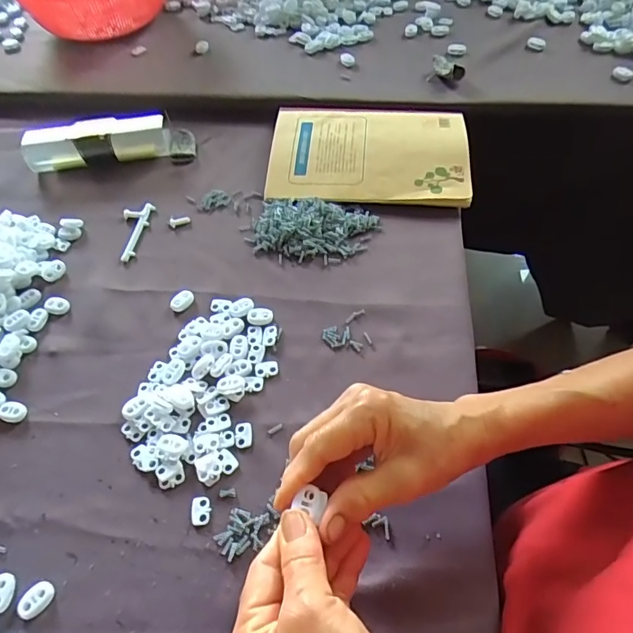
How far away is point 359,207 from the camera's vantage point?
498mm

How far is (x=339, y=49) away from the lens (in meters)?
0.646

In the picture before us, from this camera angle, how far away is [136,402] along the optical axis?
1.271 ft

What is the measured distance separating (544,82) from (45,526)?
26.44 inches

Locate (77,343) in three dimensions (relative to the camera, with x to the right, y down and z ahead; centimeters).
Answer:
(-21.0, 2.4, 43.1)

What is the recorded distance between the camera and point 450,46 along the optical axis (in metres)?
0.631

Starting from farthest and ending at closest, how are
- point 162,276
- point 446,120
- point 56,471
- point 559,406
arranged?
point 446,120 > point 162,276 > point 56,471 > point 559,406

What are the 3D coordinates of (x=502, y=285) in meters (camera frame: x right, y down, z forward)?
(0.398, -0.067, 1.050)

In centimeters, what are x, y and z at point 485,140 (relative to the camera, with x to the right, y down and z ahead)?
(19.9, -20.7, 57.7)

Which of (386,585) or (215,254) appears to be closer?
(386,585)

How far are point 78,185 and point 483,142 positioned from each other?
468mm

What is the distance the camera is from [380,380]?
399 millimetres

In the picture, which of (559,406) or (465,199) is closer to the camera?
(559,406)

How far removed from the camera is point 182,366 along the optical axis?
1.327 ft

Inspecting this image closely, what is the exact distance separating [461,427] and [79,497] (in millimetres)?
273

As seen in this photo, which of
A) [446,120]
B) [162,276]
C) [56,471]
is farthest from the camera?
[446,120]

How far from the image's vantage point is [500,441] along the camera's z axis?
289mm

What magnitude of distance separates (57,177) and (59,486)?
0.361 meters

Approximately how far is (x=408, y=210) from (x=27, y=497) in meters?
0.411

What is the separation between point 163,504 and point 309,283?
0.716 ft

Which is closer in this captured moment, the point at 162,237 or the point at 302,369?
the point at 302,369

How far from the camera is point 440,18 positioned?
673mm

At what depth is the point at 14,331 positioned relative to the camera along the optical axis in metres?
0.428
